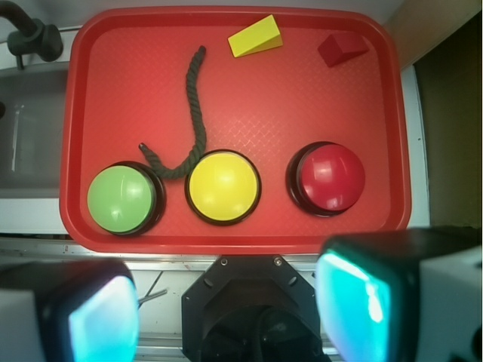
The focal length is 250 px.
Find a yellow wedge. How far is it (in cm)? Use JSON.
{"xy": [256, 36], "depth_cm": 29.0}
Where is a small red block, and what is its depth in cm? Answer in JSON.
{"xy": [341, 49], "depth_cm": 28.4}
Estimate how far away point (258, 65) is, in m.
0.302
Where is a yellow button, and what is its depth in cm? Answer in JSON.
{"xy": [223, 186], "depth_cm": 25.1}
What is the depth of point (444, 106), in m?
0.277
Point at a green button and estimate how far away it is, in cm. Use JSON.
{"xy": [121, 199], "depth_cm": 24.2}
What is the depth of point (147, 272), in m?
0.280
